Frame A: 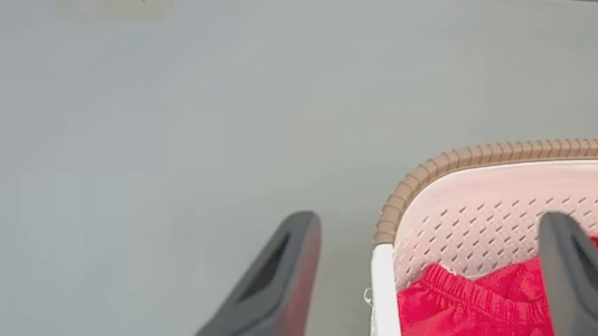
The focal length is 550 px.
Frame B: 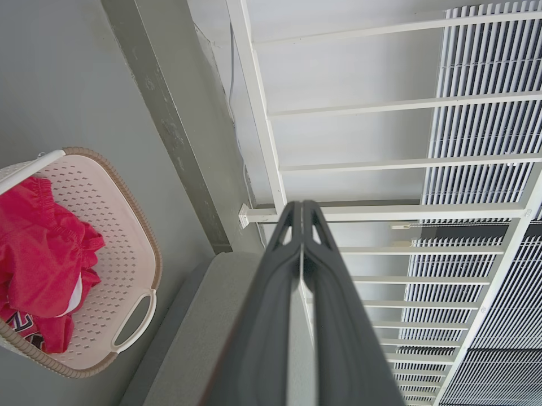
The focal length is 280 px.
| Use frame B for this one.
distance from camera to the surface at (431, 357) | 136.8 cm |
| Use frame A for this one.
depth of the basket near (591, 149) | 28.7 cm |
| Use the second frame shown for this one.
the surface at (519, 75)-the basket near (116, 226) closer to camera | the basket near (116, 226) |
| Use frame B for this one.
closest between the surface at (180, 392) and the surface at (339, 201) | the surface at (180, 392) |
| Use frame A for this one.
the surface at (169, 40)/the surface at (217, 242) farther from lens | the surface at (169, 40) |
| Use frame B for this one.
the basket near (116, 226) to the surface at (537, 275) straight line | 148.2 cm |
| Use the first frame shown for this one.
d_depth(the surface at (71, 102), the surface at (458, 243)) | 13.1 cm |
